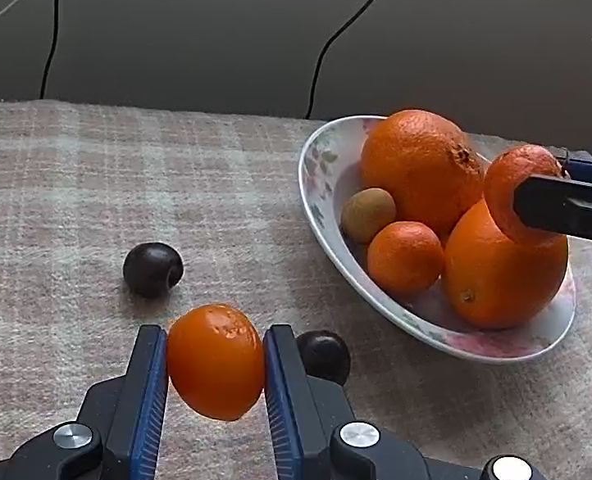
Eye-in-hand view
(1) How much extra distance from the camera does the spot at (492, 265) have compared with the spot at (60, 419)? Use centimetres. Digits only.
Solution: 6.2
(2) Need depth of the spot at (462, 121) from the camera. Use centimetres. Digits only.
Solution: 60.7
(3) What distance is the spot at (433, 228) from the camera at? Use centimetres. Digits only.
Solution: 26.2
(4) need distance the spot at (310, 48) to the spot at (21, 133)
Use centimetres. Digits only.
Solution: 29.6
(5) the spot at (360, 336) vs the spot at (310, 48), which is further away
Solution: spot at (310, 48)
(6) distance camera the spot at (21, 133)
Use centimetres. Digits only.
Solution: 24.5
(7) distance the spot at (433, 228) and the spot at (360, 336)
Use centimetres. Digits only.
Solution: 7.1
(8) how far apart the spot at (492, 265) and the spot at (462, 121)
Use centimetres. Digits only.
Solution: 43.5
